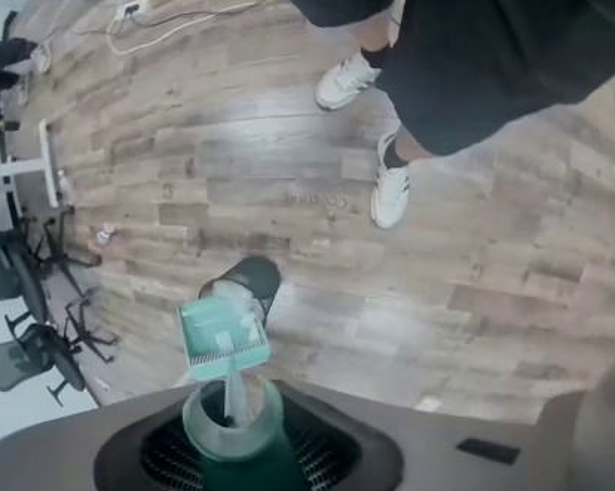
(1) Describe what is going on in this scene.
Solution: The camera looks down over a wood-look floor, where a teal dustpan is held over a dark bin that has a pale liner or rubbish in it. A person in dark shorts stands nearby, with only their lower body in view. Office chairs and what looks like part of a desk are along the left side, and a cable runs across the floor at the top.
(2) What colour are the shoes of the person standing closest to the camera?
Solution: The shoes are mostly white.
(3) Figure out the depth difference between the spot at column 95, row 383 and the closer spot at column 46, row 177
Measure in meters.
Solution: 0.893
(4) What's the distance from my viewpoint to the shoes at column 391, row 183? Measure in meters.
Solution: 0.632
